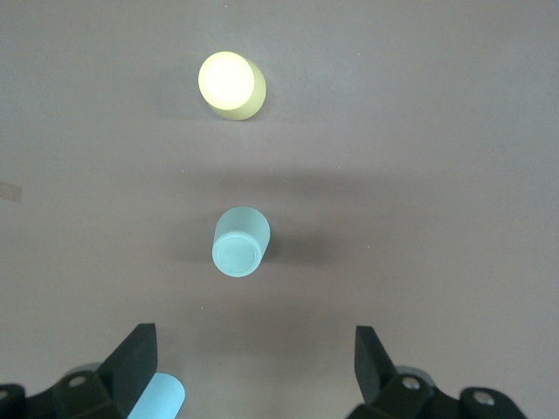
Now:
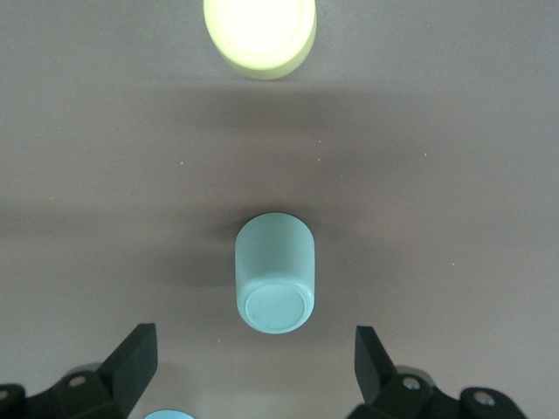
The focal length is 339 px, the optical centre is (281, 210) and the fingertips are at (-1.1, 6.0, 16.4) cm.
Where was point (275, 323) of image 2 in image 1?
[236, 267]
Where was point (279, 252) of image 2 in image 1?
[240, 222]
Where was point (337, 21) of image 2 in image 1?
[278, 87]
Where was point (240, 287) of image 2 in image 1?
[214, 243]
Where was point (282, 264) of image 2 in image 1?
[241, 227]
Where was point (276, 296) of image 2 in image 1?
[236, 247]
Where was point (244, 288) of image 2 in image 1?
[216, 242]
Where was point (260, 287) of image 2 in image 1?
[226, 240]
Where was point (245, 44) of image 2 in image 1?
[218, 97]
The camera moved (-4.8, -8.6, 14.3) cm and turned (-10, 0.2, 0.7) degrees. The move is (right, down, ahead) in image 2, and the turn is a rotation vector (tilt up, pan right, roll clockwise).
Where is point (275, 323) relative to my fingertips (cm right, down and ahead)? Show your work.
Same point in image 1: (236, 267)
Lens distortion: small
With the camera's turn undone = (236, 267) rotated by (10, -0.2, -0.7) degrees = (236, 208)
Shift in y = 208 - 323 = -115 px
Pixels from centre = 208 - 210 = -2 px
Depth = (focal length × move down - pixels from centre × move ahead) / shift = (339 × (-8.6) - (-2) × 14.3) / (-115) = (-2915.4 - (-28.6)) / (-115) = -2886.8 / (-115) = 25.1 cm
Right of the camera = (x - centre x) × depth / focal length = (275 - 281) × 25.1 / 339 = -0.4 cm
Down from the camera = (y - centre y) × depth / focal length = (323 - 210) × 25.1 / 339 = 8.4 cm
Offset = (right, down, depth) - fingertips = (-0.4, 8.4, 25.1) - (-1.1, 6.0, 16.4) = (0.7, 2.4, 8.7) cm
If I closed now, would that point be between the fingertips? no
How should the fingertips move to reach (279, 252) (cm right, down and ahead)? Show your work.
Same point in image 1: (240, 222)
Lens distortion: small
With the camera's turn undone = (240, 222) rotated by (10, -0.2, -0.7) degrees = (238, 163)
Shift in y = 163 - 252 = -89 px
Pixels from centre = 163 - 210 = -47 px
Depth = (focal length × move down - pixels from centre × move ahead) / shift = (339 × (-8.6) - (-47) × 14.3) / (-89) = (-2915.4 - (-672.1)) / (-89) = -2243.3 / (-89) = 25.2 cm
Right of the camera = (x - centre x) × depth / focal length = (279 - 281) × 25.2 / 339 = -0.1 cm
Down from the camera = (y - centre y) × depth / focal length = (252 - 210) × 25.2 / 339 = 3.1 cm
Offset = (right, down, depth) - fingertips = (-0.1, 3.1, 25.2) - (-1.1, 6.0, 16.4) = (1.0, -2.9, 8.8) cm
If I closed now, would that point be between the fingertips? no
